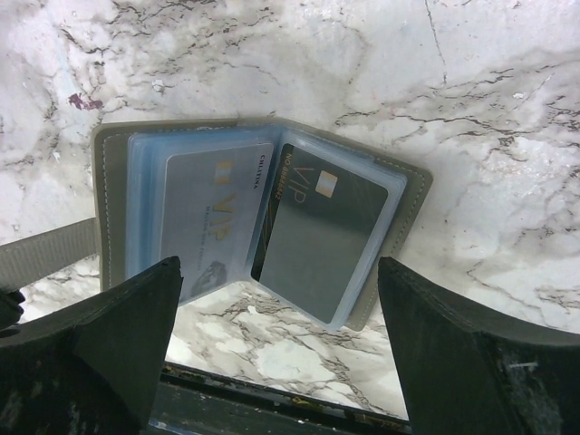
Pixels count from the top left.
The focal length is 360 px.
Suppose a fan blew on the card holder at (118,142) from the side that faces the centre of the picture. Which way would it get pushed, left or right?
left
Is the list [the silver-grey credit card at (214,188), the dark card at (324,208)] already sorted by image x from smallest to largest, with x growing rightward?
yes
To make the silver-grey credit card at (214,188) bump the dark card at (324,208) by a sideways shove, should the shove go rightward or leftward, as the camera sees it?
rightward
